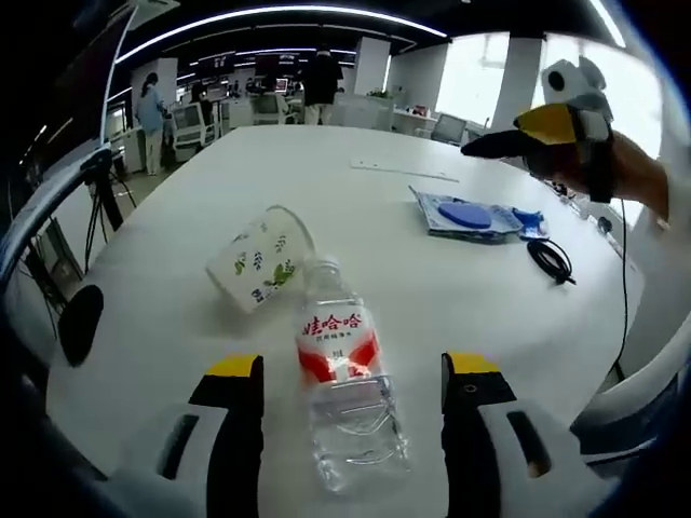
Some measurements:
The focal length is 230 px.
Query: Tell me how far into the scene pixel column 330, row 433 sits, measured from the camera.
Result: 88 millimetres
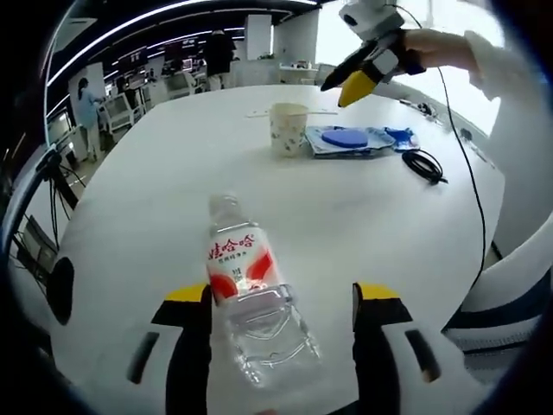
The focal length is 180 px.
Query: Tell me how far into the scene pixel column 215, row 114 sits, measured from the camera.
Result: 477 millimetres
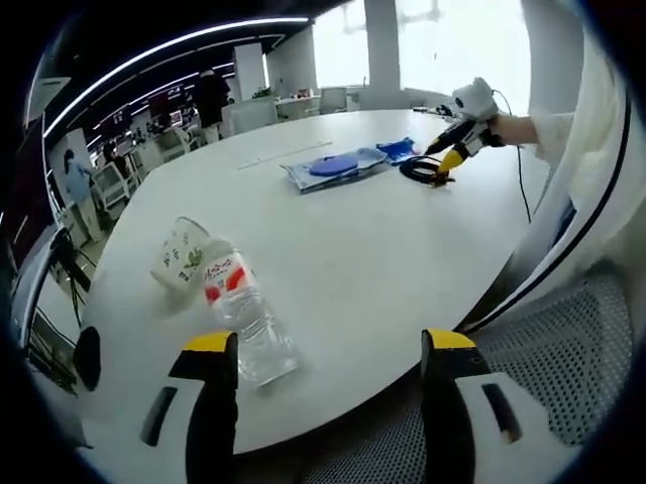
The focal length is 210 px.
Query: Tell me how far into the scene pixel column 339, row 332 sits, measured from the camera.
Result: 182 millimetres
